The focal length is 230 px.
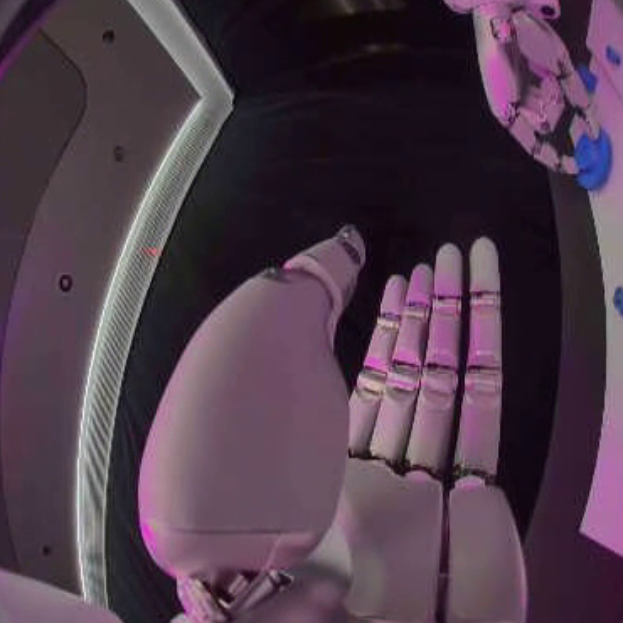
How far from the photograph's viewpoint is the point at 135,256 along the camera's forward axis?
1.180 meters

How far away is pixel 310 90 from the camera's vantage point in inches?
39.49

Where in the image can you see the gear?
[593,160]

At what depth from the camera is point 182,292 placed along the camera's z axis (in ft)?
3.308

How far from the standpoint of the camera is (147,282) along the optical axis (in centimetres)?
124.8

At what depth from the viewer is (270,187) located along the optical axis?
2.964ft
